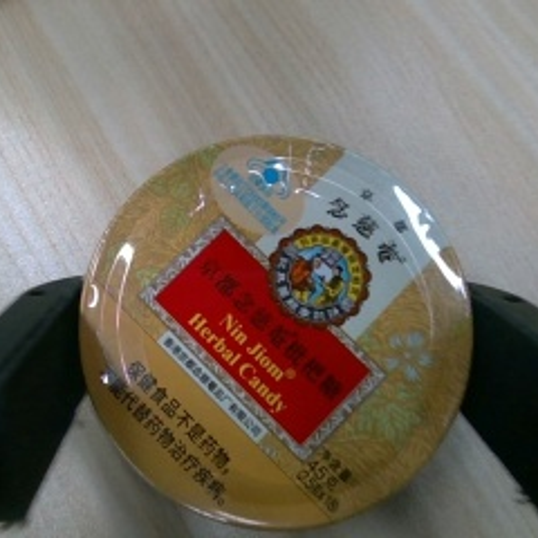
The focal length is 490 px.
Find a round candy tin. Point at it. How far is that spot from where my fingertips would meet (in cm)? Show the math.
Where the fingertips would meet: pixel (254, 306), depth ≈ 11.2 cm
Round candy tin: pixel (279, 317), depth ≈ 8.4 cm
Ahead = object depth - fingertip depth = 8.4 - 11.2 = -2.8 cm
Right of the fingertips ≈ 0.2 cm
Down from the fingertips ≈ 0.0 cm
Distance = √(ahead² + right² + down²) = √((-2.8)² + 0.2² + 0.0²) = 2.8 cm
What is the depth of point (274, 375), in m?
0.083
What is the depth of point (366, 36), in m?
0.118
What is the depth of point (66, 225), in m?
0.113
